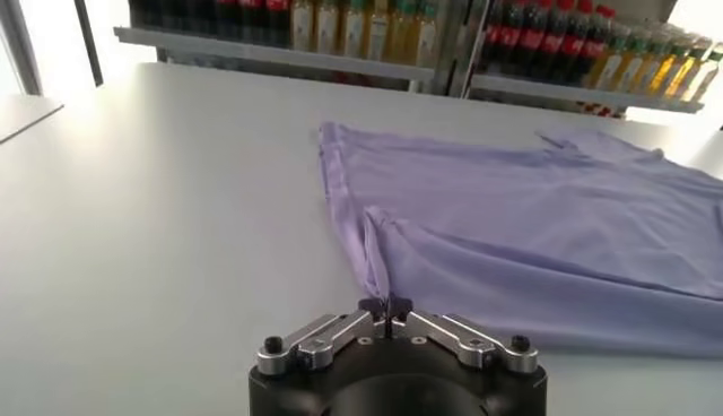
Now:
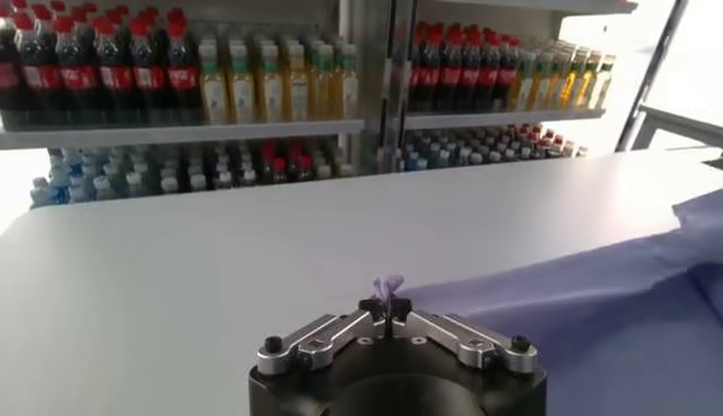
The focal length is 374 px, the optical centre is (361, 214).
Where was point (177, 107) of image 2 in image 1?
[268, 28]
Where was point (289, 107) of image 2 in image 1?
[367, 45]
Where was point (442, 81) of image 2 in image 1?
[521, 44]
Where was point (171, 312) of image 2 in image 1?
[235, 131]
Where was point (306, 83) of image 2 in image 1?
[386, 23]
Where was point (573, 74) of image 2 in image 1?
[671, 58]
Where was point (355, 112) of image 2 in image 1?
[427, 60]
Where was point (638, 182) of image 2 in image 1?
[699, 149]
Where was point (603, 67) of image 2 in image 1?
[711, 56]
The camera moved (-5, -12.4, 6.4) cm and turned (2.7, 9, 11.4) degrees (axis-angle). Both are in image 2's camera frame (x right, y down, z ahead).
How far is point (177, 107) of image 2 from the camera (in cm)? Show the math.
Match in image 1: (268, 28)
Lens distortion: small
Corrected for the turn = (268, 28) rotated by (-2.7, -9, -11.4) degrees = (170, 68)
Shift in y = 68 − 107 = -39 px
Pixels from centre = 68 − 214 = -146 px
Depth = (focal length × move down − pixels from centre × move ahead) / shift = (374 × (-12.4) − (-146) × 6.4) / (-39) = (-4637.6 − (-934.4)) / (-39) = -3703.2 / (-39) = 95.0 cm
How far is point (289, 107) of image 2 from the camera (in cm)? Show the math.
Match in image 1: (367, 45)
Lens distortion: small
Corrected for the turn = (367, 45) rotated by (-2.7, -9, -11.4) degrees = (277, 71)
Shift in y = 71 − 107 = -36 px
Pixels from centre = 71 − 214 = -143 px
Depth = (focal length × move down − pixels from centre × move ahead) / shift = (374 × (-12.4) − (-143) × 6.4) / (-36) = (-4637.6 − (-915.2)) / (-36) = -3722.4 / (-36) = 103.4 cm
